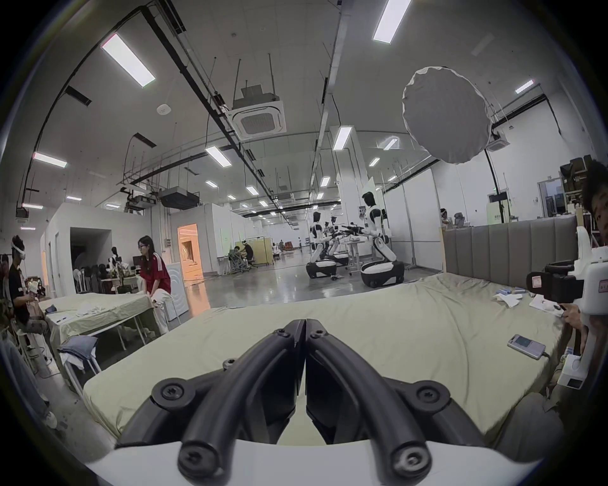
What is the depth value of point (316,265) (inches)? 163.8
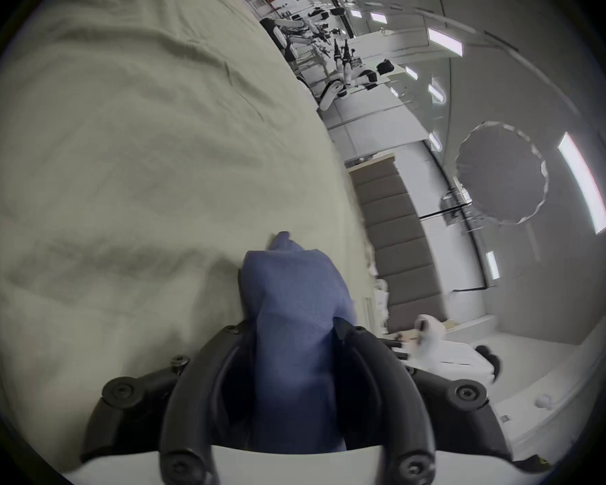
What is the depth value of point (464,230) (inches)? 196.9
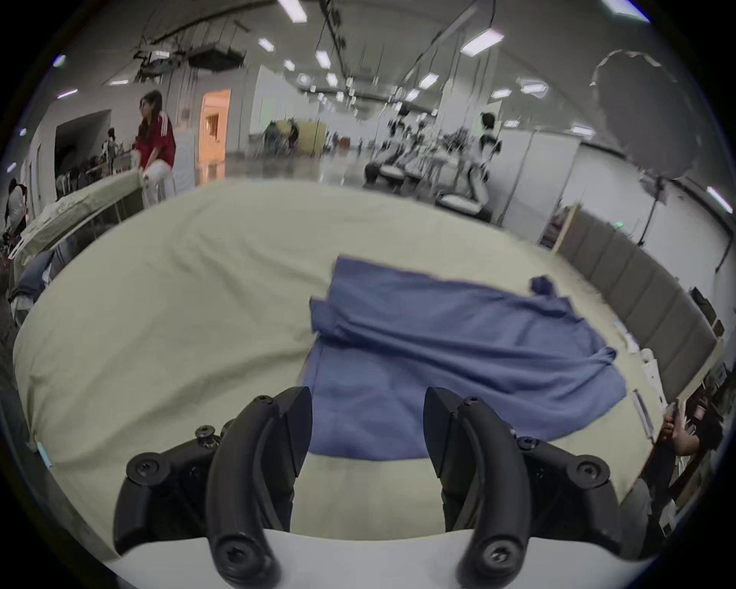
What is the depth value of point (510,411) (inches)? 7.3
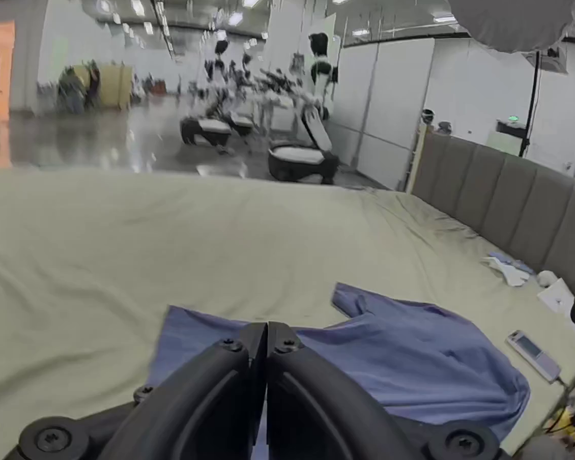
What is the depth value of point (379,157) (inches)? 131.1
